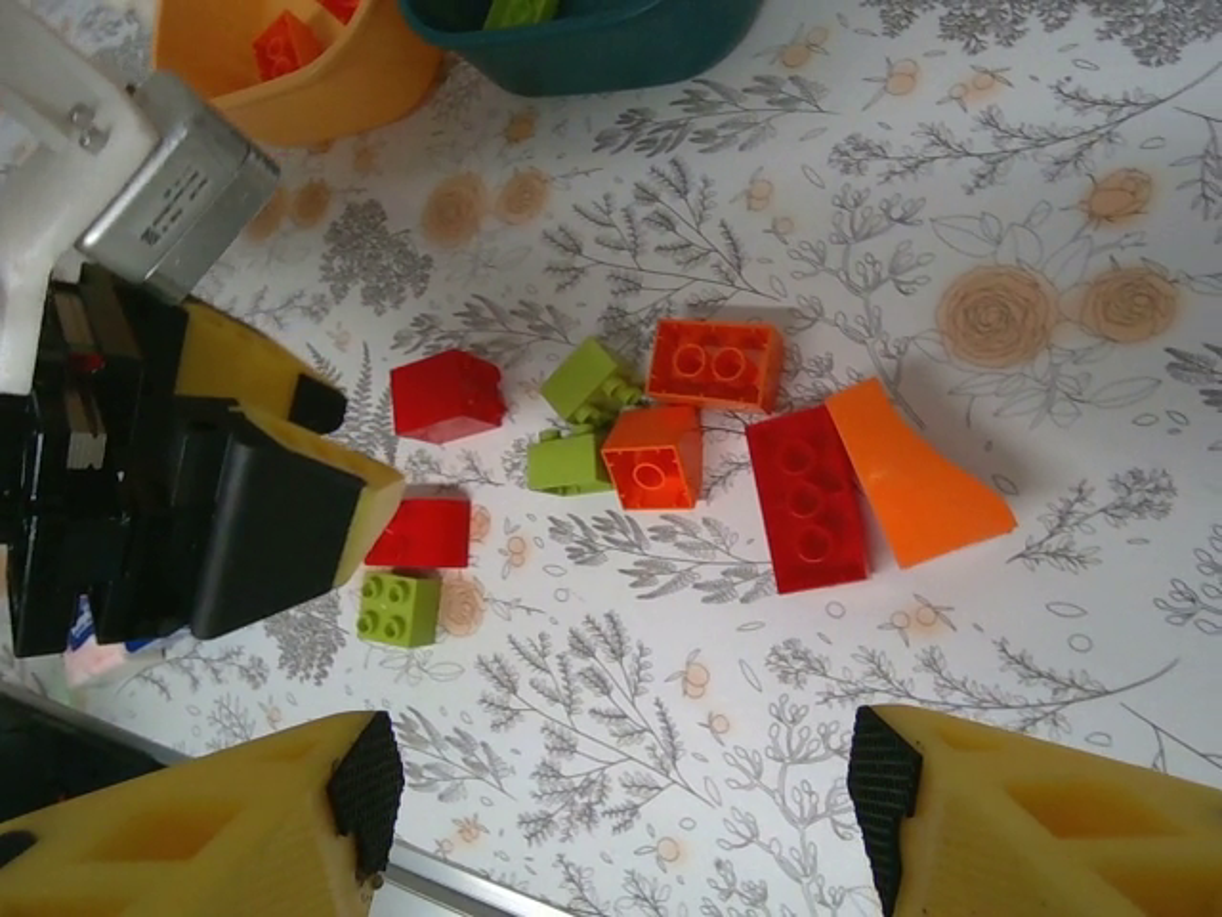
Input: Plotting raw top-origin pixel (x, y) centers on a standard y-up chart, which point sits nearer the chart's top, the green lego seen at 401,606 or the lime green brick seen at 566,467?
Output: The green lego.
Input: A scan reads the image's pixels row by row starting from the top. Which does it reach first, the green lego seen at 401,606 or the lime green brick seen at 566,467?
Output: The lime green brick.
